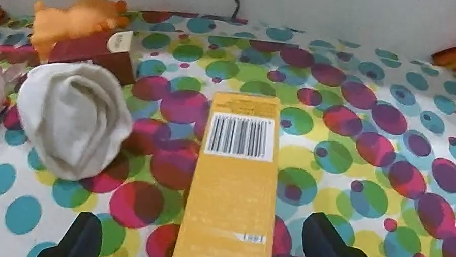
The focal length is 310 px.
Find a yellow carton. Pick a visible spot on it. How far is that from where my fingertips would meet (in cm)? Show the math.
Where the fingertips would meet: at (205, 220), depth ~ 12.9 cm
Yellow carton: at (229, 196), depth ~ 10.2 cm
Forward = object depth - fingertip depth = 10.2 - 12.9 = -2.7 cm
Right of the fingertips ~ 0.8 cm
Down from the fingertips ~ -1.6 cm
Distance = sqrt(forward**2 + right**2 + down**2) = sqrt((-2.7)**2 + 0.8**2 + (-1.6)**2) = 3.2 cm
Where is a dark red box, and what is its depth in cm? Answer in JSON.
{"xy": [107, 56], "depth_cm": 20.0}
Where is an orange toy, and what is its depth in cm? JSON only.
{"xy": [76, 20], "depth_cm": 21.7}
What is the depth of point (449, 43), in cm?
22.8
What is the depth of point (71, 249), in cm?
8.3
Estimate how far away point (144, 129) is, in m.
0.191
